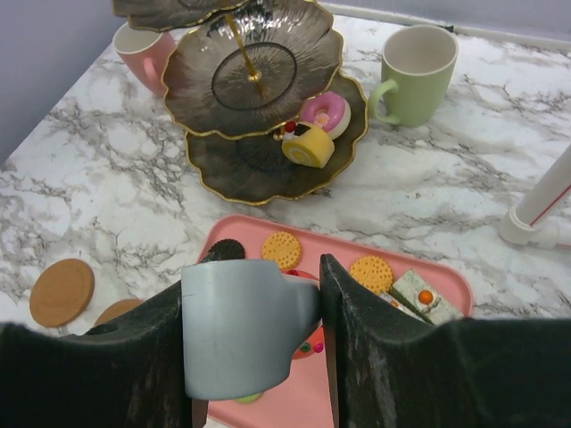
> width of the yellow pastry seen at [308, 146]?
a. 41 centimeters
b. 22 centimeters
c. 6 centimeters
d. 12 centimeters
c
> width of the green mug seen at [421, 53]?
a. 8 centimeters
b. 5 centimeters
a
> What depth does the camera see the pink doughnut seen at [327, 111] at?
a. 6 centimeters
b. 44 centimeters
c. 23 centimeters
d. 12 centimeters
b
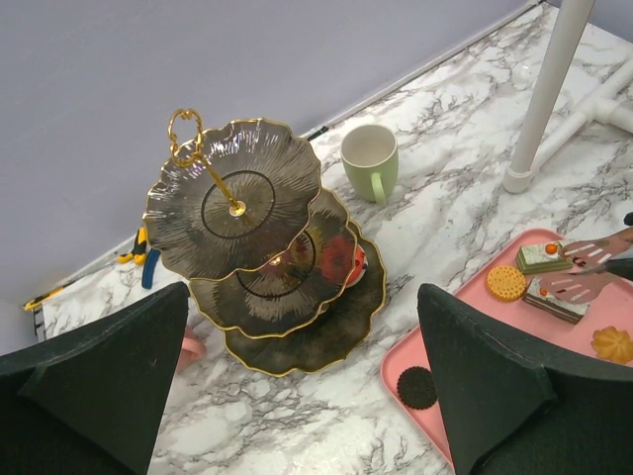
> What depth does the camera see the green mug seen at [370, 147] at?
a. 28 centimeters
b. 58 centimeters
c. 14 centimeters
b
